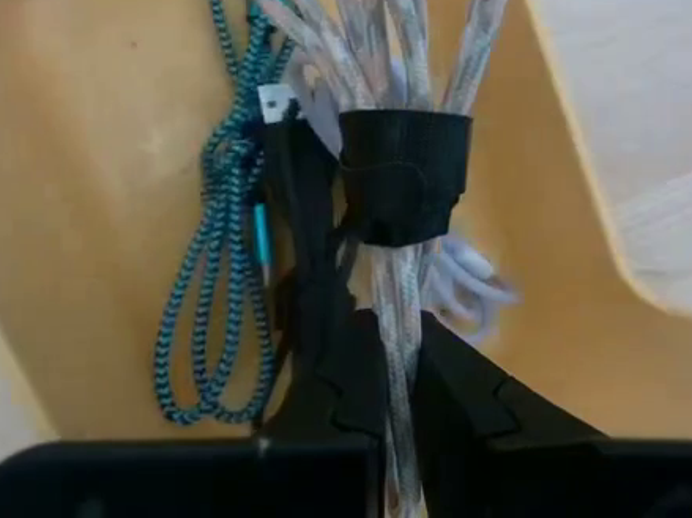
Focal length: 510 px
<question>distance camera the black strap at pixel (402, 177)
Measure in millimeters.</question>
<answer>86 millimeters</answer>
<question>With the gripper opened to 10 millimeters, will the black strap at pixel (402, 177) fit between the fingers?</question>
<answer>no</answer>
